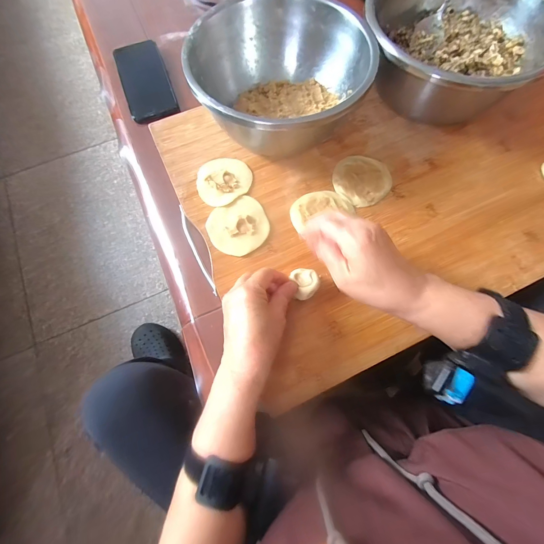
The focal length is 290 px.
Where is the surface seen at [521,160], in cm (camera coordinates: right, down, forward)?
(35.4, -15.7, 41.5)

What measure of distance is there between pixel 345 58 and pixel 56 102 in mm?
1155

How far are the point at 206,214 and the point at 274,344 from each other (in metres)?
0.21

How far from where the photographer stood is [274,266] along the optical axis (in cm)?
36.7

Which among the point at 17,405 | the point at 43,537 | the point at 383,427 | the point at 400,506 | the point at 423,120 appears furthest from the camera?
the point at 17,405

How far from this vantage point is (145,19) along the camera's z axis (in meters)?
0.55

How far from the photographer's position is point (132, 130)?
465 millimetres

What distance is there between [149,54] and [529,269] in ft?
2.15

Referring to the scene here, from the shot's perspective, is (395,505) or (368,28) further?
(368,28)

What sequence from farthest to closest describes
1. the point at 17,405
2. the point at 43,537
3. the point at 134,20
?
the point at 17,405
the point at 43,537
the point at 134,20

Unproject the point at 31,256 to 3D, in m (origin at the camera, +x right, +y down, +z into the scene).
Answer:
(-0.716, -0.045, 0.874)

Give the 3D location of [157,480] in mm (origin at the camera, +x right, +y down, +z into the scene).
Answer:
(-131, 238, 335)

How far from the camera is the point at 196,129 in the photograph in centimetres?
44.1

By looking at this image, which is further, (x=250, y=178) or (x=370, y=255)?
(x=250, y=178)

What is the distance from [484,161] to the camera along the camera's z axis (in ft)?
1.36

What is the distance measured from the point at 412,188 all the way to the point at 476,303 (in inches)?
8.25

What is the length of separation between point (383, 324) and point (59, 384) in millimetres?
827

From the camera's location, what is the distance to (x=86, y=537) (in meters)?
0.65

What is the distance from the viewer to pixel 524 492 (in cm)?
18.6

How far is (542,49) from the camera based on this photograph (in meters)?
0.39

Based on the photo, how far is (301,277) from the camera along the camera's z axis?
337mm

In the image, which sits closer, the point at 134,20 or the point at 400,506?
the point at 400,506

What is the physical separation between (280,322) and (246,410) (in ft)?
0.28
